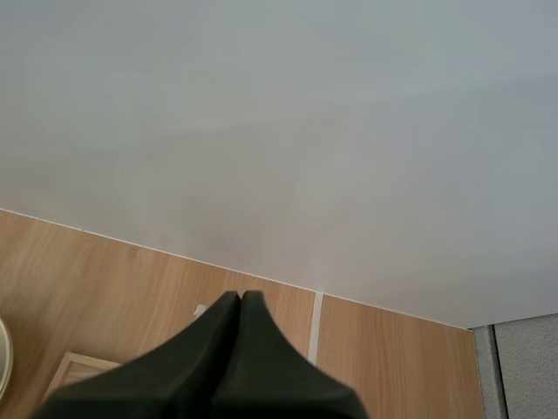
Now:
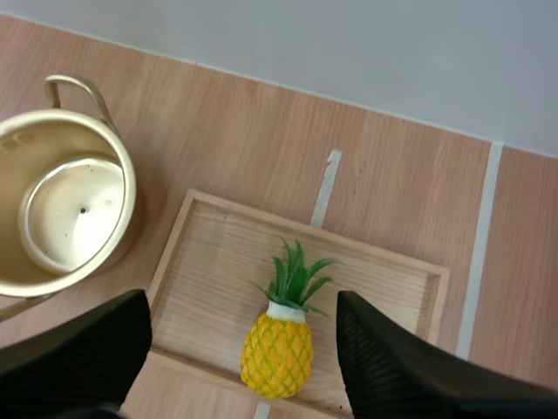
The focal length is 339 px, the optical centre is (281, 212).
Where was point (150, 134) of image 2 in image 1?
[29, 297]
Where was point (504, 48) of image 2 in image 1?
[301, 252]
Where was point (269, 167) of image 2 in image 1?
[144, 322]
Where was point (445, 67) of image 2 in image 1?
[271, 255]
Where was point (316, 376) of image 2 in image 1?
out of view
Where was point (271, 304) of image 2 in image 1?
out of view
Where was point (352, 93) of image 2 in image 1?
[214, 260]
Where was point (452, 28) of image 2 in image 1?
[269, 240]
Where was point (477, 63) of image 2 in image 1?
[289, 256]
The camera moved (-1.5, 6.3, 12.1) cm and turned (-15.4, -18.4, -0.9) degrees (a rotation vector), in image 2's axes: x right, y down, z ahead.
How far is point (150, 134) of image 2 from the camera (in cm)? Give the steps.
Match in image 1: (29, 297)
Lens distortion: small
Corrected for the turn = (29, 297) rotated by (15.4, 18.4, 0.9) degrees = (173, 195)
Parallax in y = 195 - 134 = 61 px
Pixels from centre = 195 - 212 = -17 px
Depth = (focal length × move down - pixels from centre × move ahead) / parallax = (339 × 6.3 - (-17) × 12.1) / 61 = (2135.7 - (-205.7)) / 61 = 2341.4 / 61 = 38.4 cm
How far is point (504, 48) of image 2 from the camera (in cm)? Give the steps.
Match in image 1: (301, 252)
Lens distortion: small
Corrected for the turn = (301, 252) rotated by (15.4, 18.4, 0.9) degrees = (418, 160)
Parallax in y = 160 - 48 = 112 px
Pixels from centre = 160 - 212 = -52 px
Depth = (focal length × move down - pixels from centre × move ahead) / parallax = (339 × 6.3 - (-52) × 12.1) / 112 = (2135.7 - (-629.2)) / 112 = 2764.9 / 112 = 24.7 cm
